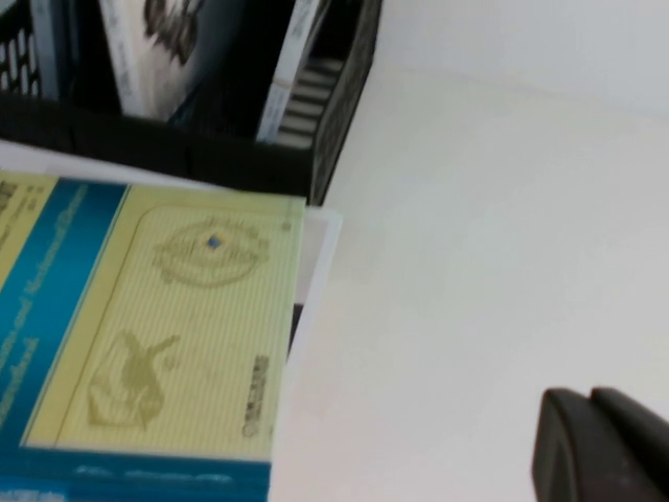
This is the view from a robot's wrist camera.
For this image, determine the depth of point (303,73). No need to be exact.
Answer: The camera is 62 centimetres from point (303,73).
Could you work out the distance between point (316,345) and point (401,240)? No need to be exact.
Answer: Roughly 12 centimetres in a straight line.
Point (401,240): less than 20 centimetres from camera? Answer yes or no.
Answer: No
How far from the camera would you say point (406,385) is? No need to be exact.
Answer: About 40 centimetres.
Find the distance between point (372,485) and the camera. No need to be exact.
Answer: Depth: 36 centimetres.
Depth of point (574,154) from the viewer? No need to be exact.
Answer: That's 57 centimetres.
